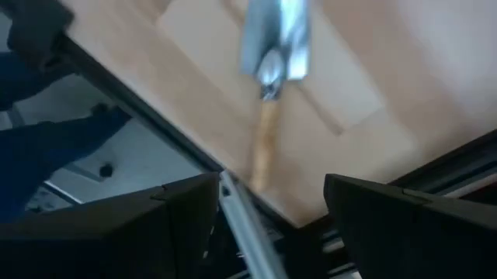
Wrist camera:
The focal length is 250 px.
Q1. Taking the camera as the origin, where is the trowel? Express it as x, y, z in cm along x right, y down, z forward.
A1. (1.8, -6.9, 17.0)

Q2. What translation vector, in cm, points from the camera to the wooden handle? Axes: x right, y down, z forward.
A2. (1.6, -2.6, 19.9)

